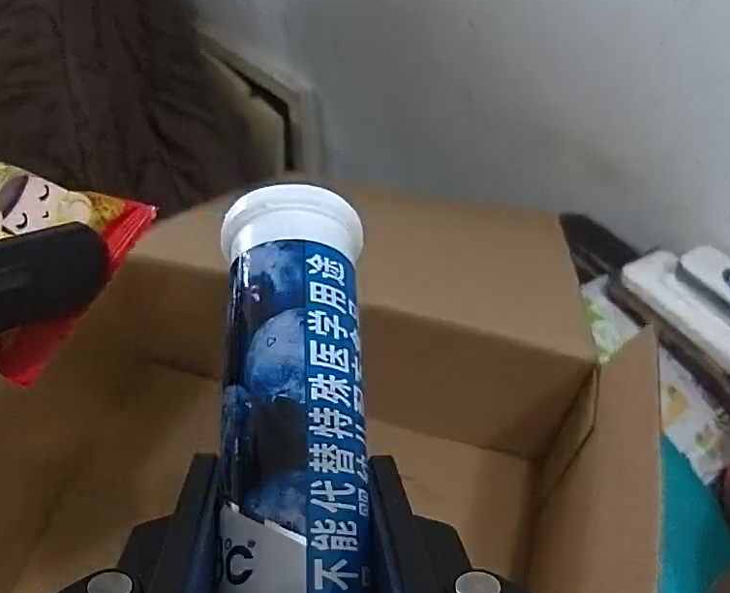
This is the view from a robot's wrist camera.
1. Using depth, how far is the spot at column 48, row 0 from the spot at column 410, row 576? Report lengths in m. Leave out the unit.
0.72
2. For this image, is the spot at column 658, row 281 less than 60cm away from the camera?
Yes
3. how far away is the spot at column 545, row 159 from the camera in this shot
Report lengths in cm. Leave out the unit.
49
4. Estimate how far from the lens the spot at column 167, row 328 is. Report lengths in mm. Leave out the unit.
298
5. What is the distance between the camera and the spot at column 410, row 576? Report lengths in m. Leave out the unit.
0.08
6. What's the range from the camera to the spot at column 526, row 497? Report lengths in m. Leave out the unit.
0.28
